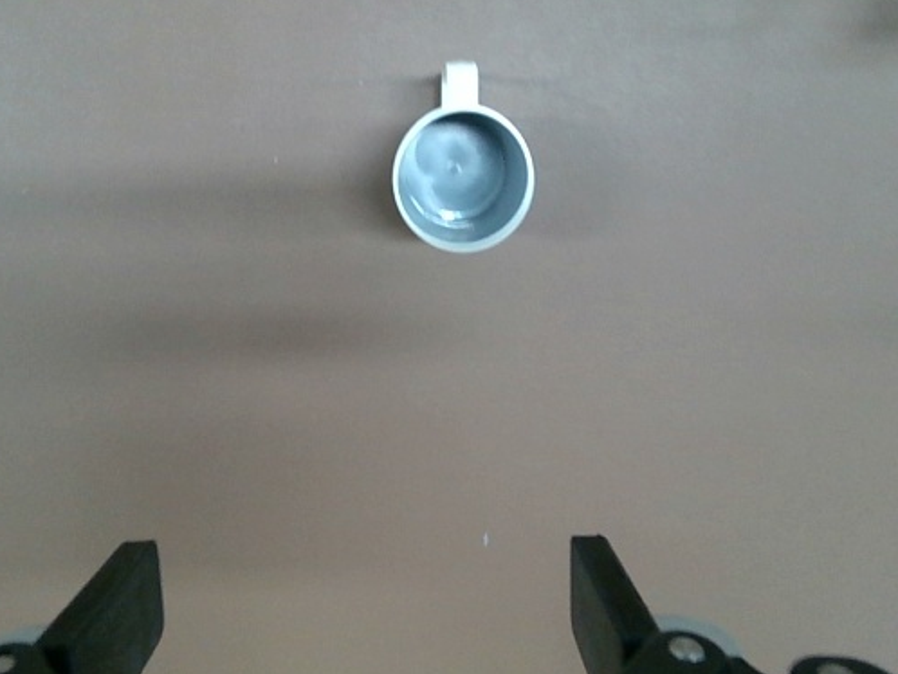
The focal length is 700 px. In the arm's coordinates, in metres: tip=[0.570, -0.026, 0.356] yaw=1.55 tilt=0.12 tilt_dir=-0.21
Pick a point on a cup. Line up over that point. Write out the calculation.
Cup: at (464, 164)
Spot straight below the gripper: (405, 263)
Gap right in the picture ≈ 0.043 m
Gap up in the picture ≈ 0.071 m
Picture right, in the arm's axes = (cos(yaw), sin(yaw)) = (cos(1.55), sin(1.55)) = (0.021, 1.000)
Picture up, in the arm's axes = (-sin(yaw), cos(yaw)) = (-1.000, 0.021)
Move = gap right × picture right + gap up × picture up = 0.043 × (0.021, 1.000) + 0.071 × (-1.000, 0.021) = (-0.070, 0.044) m
Target = tip + move = (0.570, -0.026) + (-0.070, 0.044) = (0.500, 0.018) m
Distance to move = √((-0.070)² + 0.044²) = 0.083 m
Already lined up (within 0.02 m)? 0.083 ≥ 0.02, so no
